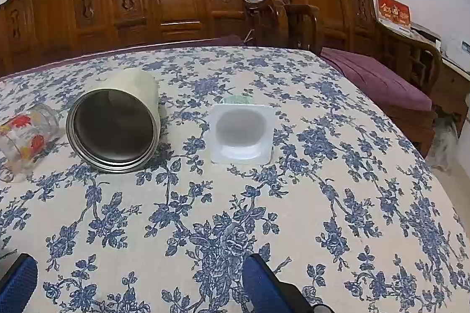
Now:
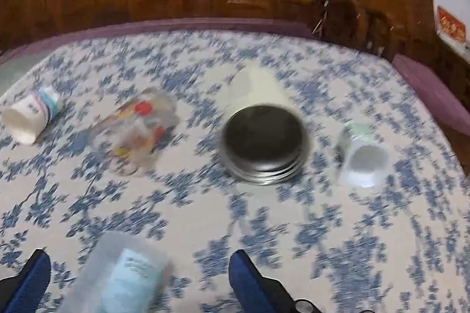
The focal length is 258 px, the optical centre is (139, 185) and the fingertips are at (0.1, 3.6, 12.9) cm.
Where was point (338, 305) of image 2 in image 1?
[202, 285]
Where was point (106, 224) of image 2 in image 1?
out of view
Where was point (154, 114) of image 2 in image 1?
[31, 125]
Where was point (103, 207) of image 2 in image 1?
out of view
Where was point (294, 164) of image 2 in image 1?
[149, 147]
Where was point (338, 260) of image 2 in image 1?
[205, 235]
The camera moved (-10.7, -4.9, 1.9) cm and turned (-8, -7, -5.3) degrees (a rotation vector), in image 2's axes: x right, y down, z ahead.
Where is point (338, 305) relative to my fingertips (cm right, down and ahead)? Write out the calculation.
Same point in image 1: (202, 285)
Lens distortion: too large to triangulate
Estimated depth ≈ 14.8 cm
Right of the camera ≈ 16.4 cm
Down from the camera ≈ 9.9 cm
From the fingertips = (right, down, depth) - fingertips = (16.4, 9.9, 14.8) - (0.1, 3.6, 12.9) = (16.3, 6.3, 1.9) cm
If I closed now, would that point be between the fingertips? no
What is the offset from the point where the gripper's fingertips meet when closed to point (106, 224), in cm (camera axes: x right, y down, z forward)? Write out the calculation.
Same point in image 1: out of view, so can't triangulate
Estimated depth ≈ 25.1 cm
Right of the camera = (x - centre x) × depth / focal length = (106 - 139) × 25.1 / 258 = -3.2 cm
Down from the camera = (y - centre y) × depth / focal length = (224 - 185) × 25.1 / 258 = 3.8 cm
From the fingertips = (right, down, depth) - fingertips = (-3.2, 3.8, 25.1) - (0.1, 3.6, 12.9) = (-3.3, 0.2, 12.2) cm
If I closed now, would that point be between the fingertips? no
